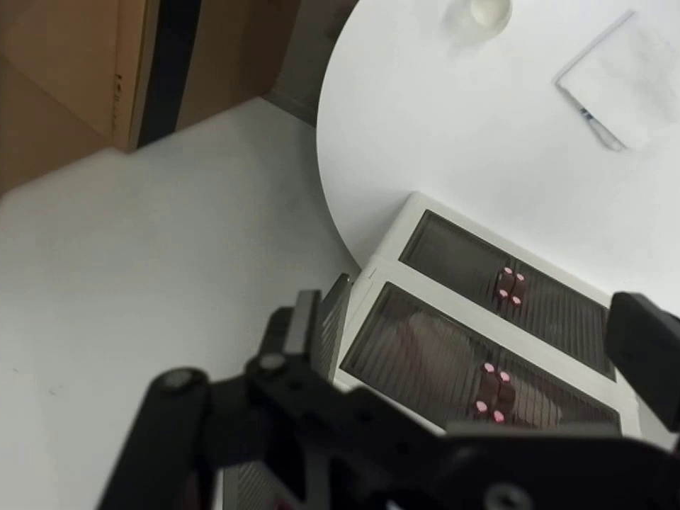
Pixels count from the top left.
Question: distance from camera to the door at (335, 326)? Use a full sentence.
Answer: Judging by eye, the door at (335, 326) is 67.8 centimetres from the camera.

Question: Tell me how far into the scene point (155, 42) sits, measured from the camera. Use a full sentence.
Answer: Along the camera's viewing axis, point (155, 42) is 115.8 centimetres out.

Question: I need to know which is nearer the camera, point (347, 122) or point (304, 47). Use a full sentence.
Answer: Comparing point (347, 122) with point (304, 47), the nearer to the camera is point (347, 122).

